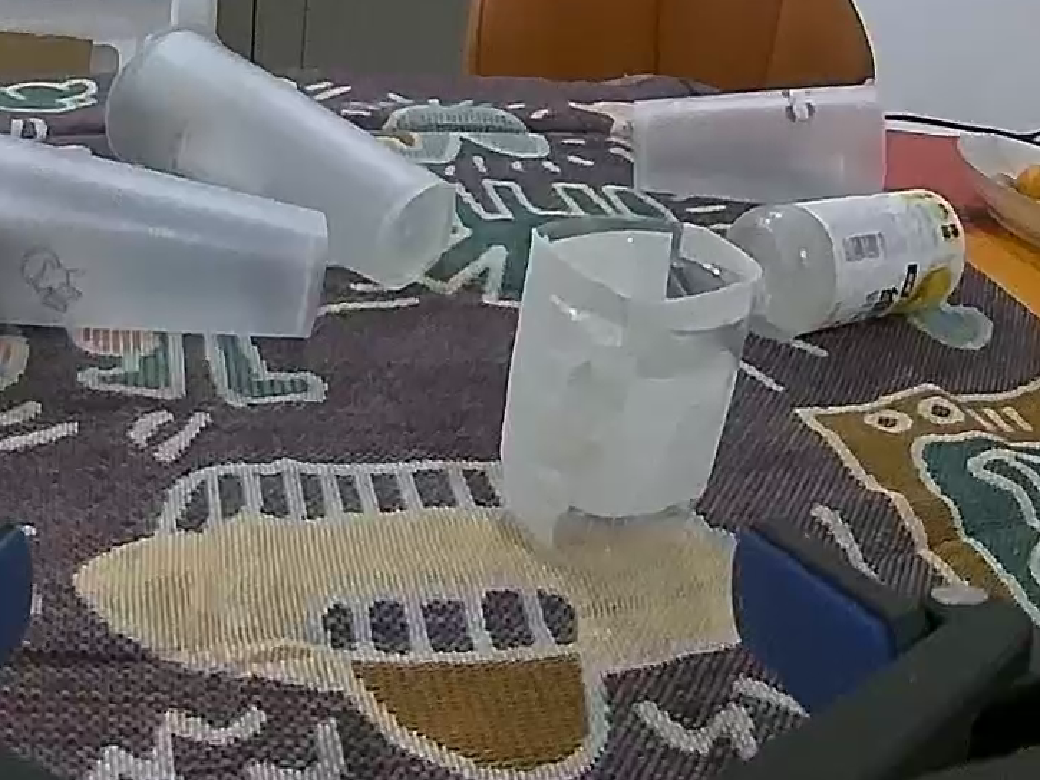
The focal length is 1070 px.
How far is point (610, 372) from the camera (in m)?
0.296
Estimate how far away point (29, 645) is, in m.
0.273
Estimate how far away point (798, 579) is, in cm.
11.5
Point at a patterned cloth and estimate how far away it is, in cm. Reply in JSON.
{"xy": [297, 608], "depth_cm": 30.2}
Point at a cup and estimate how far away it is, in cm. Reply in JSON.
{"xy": [58, 232], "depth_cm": 39.4}
